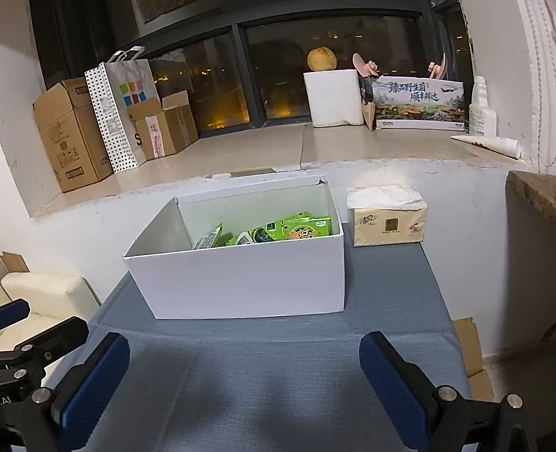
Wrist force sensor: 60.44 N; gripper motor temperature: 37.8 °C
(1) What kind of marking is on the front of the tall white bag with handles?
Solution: It has a group of small colorful squares on its front.
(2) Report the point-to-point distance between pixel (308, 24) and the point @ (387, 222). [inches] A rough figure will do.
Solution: 32 inches
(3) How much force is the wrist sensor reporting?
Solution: The wrist sensor is reporting a force of 60.44 N.
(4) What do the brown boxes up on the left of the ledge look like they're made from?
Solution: Cardboard
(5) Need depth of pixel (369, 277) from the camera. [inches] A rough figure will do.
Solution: 16 inches
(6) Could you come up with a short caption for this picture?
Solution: White bin on a table by a window
